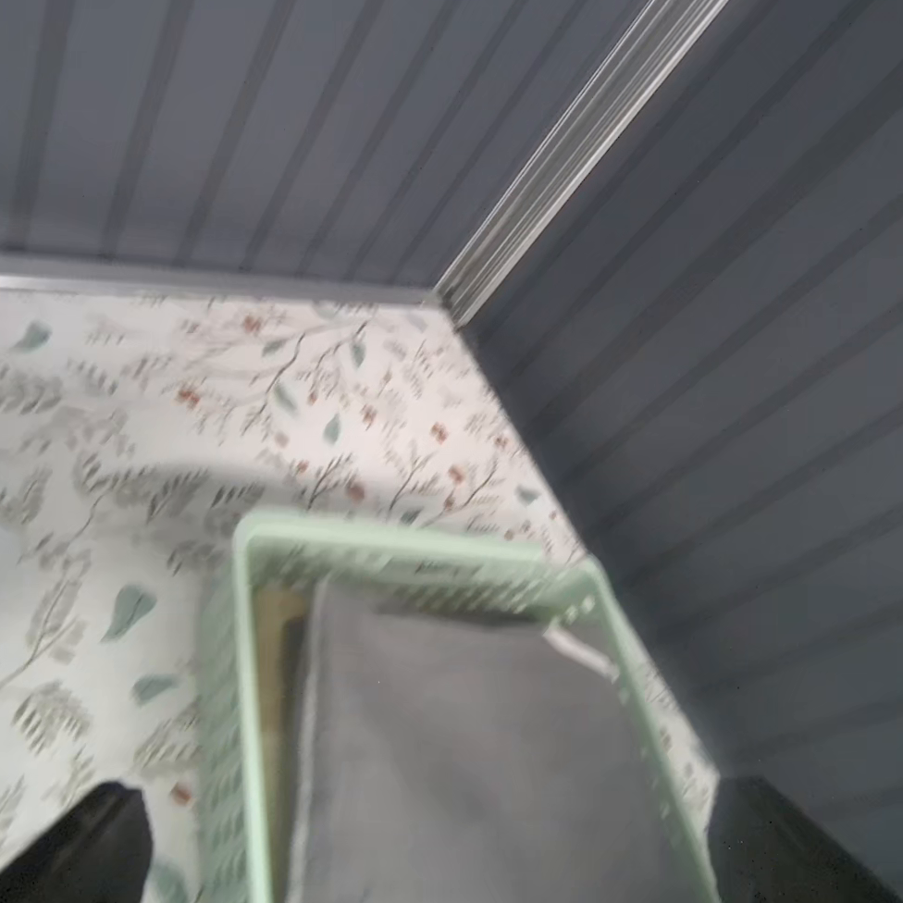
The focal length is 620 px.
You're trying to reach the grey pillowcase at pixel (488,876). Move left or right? With respect to the fingers, the grey pillowcase is located on the right.
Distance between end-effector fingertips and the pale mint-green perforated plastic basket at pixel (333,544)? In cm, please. From the end effector fingertips to the pale mint-green perforated plastic basket it is 22.2 centimeters.
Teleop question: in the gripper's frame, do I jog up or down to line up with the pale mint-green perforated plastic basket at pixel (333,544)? In gripper coordinates, the vertical direction toward the pale mint-green perforated plastic basket at pixel (333,544) is down.
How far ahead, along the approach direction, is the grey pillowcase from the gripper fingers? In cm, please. In the gripper's forward direction, the gap from the tips to the grey pillowcase measures 9.7 centimeters.
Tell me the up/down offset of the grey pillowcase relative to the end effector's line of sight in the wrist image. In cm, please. Seen from the wrist camera, the grey pillowcase sits off the gripper axis vertically, at 17.8 centimeters down.
